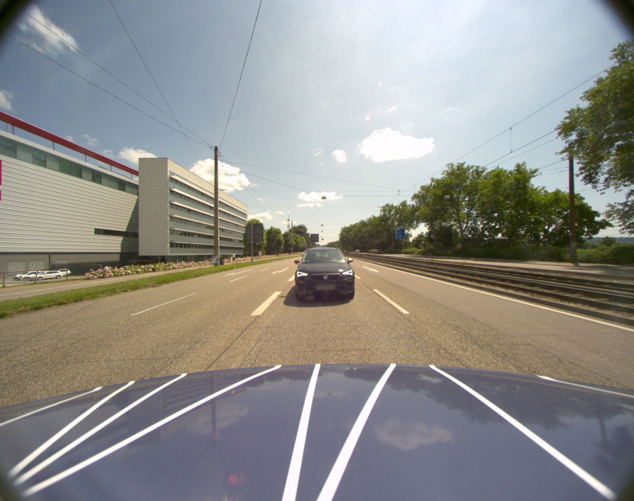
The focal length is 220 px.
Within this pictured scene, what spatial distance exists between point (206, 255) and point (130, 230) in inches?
823

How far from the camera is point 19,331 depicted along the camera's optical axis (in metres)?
5.21

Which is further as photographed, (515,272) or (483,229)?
(483,229)

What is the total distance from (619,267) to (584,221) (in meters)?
18.3

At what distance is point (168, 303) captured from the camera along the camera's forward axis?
25.0ft

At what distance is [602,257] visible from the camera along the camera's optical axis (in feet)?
65.2

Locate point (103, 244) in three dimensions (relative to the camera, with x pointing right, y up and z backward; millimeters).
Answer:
(-54672, 2107, -56663)

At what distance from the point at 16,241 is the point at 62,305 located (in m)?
57.8

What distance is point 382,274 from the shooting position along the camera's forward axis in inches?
561

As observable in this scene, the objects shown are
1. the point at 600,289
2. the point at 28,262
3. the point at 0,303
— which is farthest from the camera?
the point at 28,262

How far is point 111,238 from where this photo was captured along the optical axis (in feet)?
192

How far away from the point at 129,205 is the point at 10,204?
977 inches

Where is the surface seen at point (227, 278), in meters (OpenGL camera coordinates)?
(-5.77, -1.65, -14.10)

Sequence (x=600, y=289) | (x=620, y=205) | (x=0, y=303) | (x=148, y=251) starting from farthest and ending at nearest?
(x=148, y=251) > (x=620, y=205) > (x=600, y=289) > (x=0, y=303)

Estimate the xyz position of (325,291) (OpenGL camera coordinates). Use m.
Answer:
(0.22, -1.10, -6.38)

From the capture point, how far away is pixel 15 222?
40.6 metres

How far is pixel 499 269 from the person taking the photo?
51.3 ft

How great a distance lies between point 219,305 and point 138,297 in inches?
173

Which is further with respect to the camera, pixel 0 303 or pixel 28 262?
pixel 28 262

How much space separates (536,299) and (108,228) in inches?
3156

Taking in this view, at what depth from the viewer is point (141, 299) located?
8461mm

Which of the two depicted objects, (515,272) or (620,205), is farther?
(620,205)

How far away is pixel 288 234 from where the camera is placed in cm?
6840
